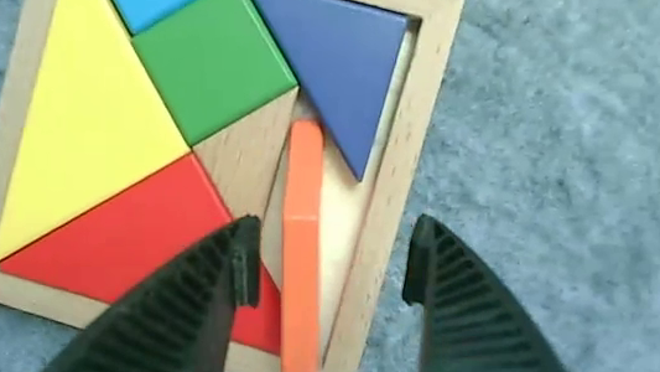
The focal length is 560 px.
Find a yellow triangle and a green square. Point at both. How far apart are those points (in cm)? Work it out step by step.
Yellow triangle: at (86, 117), depth ≈ 16.5 cm
Green square: at (214, 61), depth ≈ 16.0 cm
Gap across the image ≈ 4.2 cm
Depth gap = 16.5 - 16.0 = 0.5 cm
Total distance = √(gap across the image² + depth gap²) = √(4.2² + 0.5²) = 4.2 cm
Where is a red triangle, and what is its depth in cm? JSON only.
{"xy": [124, 234], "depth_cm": 16.3}
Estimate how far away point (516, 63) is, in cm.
15.9
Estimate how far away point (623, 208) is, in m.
0.16
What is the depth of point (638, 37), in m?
0.15
